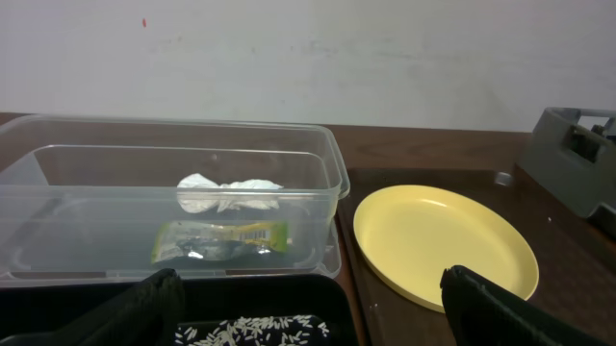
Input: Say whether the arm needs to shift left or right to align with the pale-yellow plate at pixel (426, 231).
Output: Right, I think.
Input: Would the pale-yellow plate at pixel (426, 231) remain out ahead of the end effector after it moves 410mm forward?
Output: No.
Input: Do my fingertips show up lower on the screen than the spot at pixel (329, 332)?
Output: No.
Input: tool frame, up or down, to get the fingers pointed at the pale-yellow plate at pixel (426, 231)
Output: Move down.
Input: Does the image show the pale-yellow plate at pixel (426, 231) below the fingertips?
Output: No.
